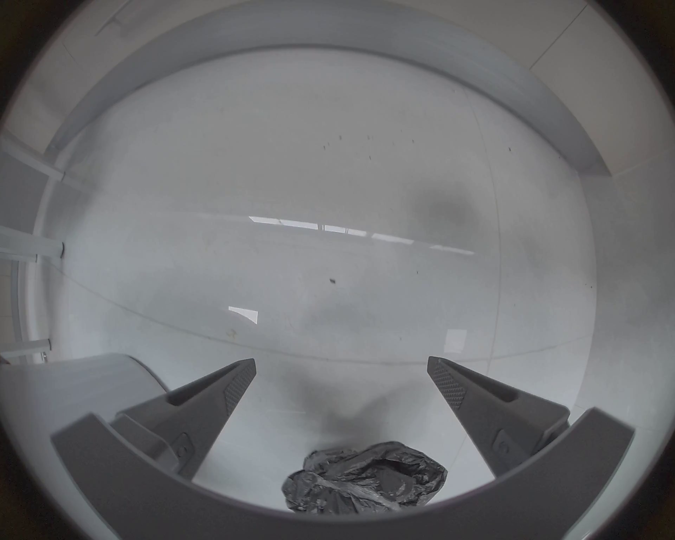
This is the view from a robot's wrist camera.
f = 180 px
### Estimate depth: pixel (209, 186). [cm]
about 14.9cm

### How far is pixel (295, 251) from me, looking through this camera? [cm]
about 15.1cm

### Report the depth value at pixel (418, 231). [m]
about 0.163m

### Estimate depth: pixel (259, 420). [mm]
about 137mm

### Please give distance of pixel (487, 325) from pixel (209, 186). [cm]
about 33.4cm

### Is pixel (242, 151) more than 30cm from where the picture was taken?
nope

